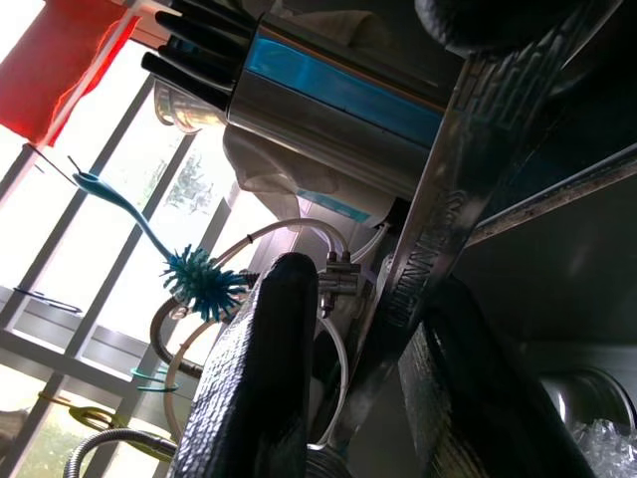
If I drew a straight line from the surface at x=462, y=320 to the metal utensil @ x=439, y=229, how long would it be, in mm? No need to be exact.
17 mm
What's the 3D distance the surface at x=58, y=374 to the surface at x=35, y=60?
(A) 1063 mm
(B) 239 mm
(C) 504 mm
C
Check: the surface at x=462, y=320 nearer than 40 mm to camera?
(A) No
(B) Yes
A
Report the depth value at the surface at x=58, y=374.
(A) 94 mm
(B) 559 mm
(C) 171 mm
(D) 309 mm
B
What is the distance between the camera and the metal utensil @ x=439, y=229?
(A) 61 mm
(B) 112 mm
A
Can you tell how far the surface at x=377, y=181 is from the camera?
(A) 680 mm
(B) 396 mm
B
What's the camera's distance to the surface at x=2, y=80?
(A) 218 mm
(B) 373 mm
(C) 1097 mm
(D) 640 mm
D
